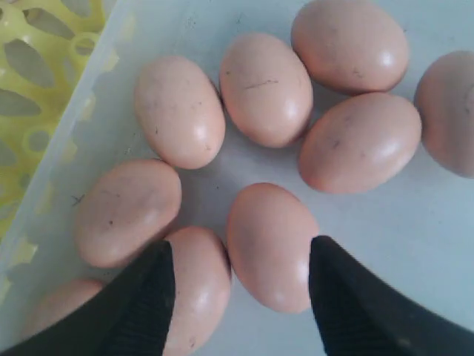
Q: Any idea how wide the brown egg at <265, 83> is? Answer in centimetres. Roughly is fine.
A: 4
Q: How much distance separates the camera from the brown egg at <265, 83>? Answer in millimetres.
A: 165
